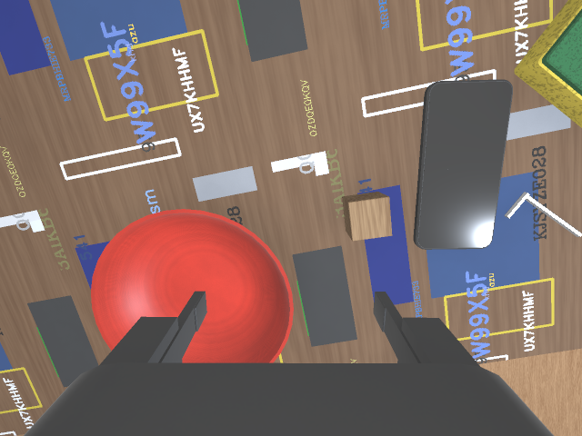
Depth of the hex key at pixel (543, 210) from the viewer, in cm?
25.5

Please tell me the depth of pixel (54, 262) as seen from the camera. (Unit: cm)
27.9

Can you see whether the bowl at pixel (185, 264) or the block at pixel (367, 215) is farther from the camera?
bowl

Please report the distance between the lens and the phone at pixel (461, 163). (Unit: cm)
24.3

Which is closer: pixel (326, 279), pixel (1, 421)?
pixel (326, 279)

